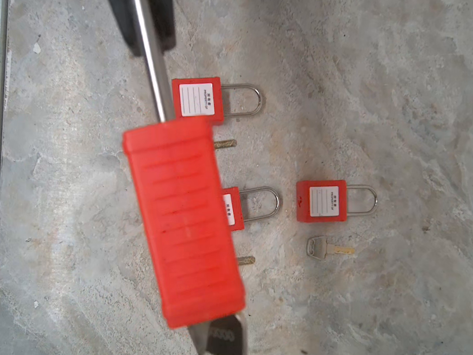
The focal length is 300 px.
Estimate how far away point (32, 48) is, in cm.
27.9
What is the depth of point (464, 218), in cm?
35.1
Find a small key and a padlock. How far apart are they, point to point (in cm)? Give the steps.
Small key: pixel (319, 247), depth ≈ 32.2 cm
Padlock: pixel (322, 197), depth ≈ 30.2 cm
Offset across the image ≈ 5.0 cm
Depth offset = 32.2 - 30.2 = 2.0 cm
Straight-line distance = sqrt(offset across the image^2 + depth offset^2) = sqrt(5.0^2 + 2.0^2) = 5.4 cm
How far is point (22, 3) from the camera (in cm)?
27.8
